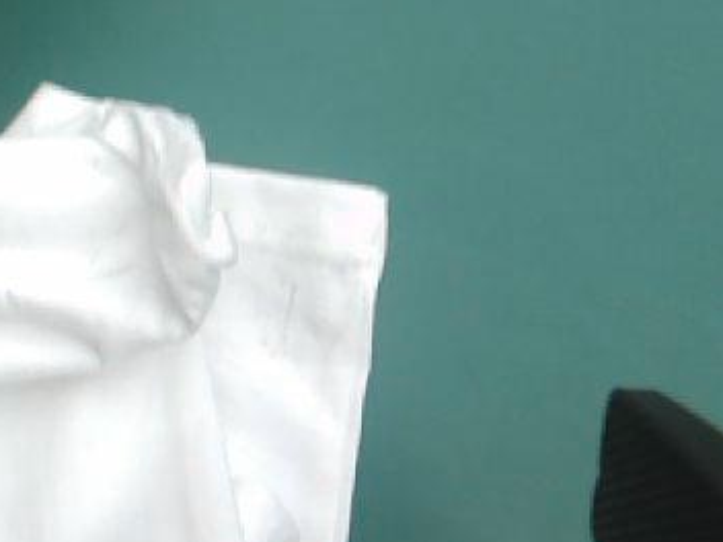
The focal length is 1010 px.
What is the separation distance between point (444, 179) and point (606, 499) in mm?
174

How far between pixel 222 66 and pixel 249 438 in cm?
10.5

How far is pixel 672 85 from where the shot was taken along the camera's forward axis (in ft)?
1.013

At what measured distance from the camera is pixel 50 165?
0.271 metres

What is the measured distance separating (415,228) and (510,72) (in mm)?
56

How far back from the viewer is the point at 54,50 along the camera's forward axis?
280mm

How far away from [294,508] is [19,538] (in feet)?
0.229

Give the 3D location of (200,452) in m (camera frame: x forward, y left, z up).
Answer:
(0.263, 0.042, -0.047)

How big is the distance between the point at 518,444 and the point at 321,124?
0.102m

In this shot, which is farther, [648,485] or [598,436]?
[598,436]

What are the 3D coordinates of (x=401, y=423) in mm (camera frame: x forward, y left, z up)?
(277, -10, -40)

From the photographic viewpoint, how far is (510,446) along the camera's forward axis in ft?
0.919

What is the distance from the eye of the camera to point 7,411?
25.7cm

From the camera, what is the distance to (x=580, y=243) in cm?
29.4

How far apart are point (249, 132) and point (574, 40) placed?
0.101 meters

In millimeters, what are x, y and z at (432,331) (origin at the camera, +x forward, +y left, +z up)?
(282, -19, -16)

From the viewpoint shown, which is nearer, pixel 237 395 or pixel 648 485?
pixel 648 485

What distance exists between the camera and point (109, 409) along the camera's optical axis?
0.262 m

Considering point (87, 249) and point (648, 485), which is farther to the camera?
point (87, 249)

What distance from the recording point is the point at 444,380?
11.04 inches

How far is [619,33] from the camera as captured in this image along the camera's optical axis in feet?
1.016
